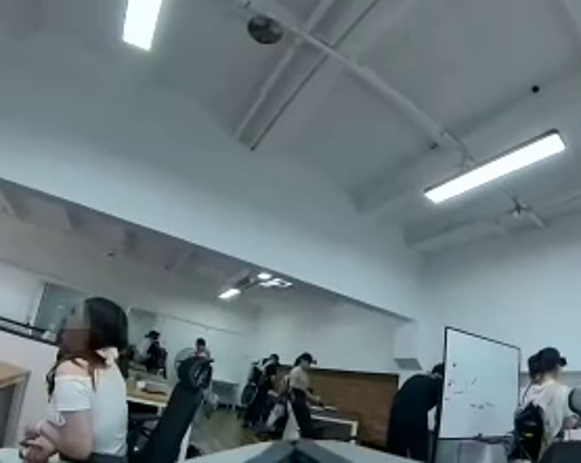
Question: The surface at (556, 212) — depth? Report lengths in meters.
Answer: I'd estimate 2.81 m.

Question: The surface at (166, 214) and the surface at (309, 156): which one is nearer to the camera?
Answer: Closer: the surface at (166, 214)

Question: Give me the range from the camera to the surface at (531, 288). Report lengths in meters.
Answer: The surface at (531, 288) sits about 2.87 m away.

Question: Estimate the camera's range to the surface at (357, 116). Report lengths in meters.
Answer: Approximately 2.93 m.

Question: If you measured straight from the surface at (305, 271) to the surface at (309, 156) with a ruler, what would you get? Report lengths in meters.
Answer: That's roughly 1.29 m.

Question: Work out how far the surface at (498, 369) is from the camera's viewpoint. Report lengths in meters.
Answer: Depth: 2.39 m.

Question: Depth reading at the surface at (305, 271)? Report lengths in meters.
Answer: About 3.24 m from the camera.

